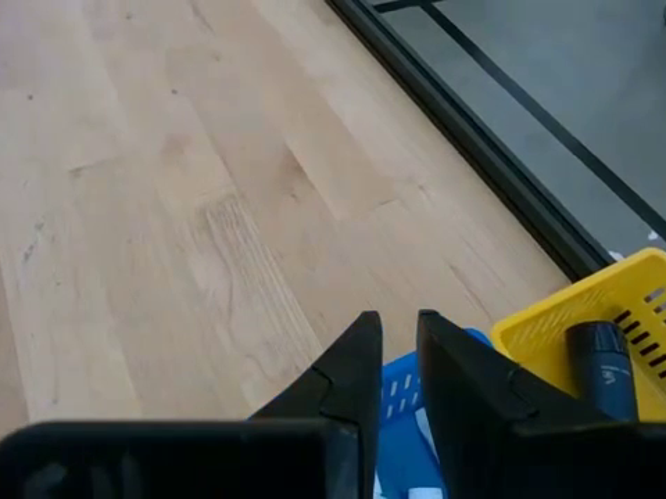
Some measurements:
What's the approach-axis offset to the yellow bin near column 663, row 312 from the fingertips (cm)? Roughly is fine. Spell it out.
Eleven centimetres.
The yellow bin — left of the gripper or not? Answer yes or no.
No.
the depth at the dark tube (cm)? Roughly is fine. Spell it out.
Twenty-two centimetres.
